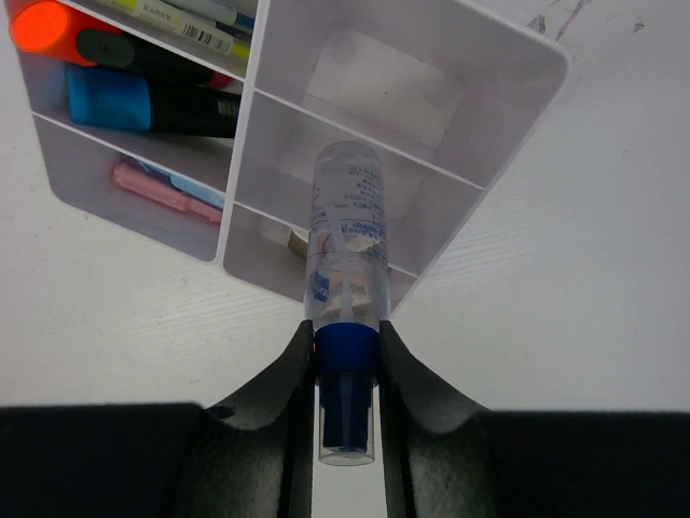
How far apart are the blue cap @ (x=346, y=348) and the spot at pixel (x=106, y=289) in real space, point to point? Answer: Approximately 268 mm.
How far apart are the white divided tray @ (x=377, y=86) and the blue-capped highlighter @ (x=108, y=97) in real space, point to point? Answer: Approximately 142 mm.
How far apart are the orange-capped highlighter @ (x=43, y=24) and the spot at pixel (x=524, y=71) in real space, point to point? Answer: Approximately 173 mm.
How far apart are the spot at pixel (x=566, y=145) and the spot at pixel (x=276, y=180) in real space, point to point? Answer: Approximately 178 mm.
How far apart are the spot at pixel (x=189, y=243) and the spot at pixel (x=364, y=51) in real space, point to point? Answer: Approximately 148 mm.
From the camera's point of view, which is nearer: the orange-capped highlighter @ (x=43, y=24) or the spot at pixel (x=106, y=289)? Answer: The orange-capped highlighter @ (x=43, y=24).
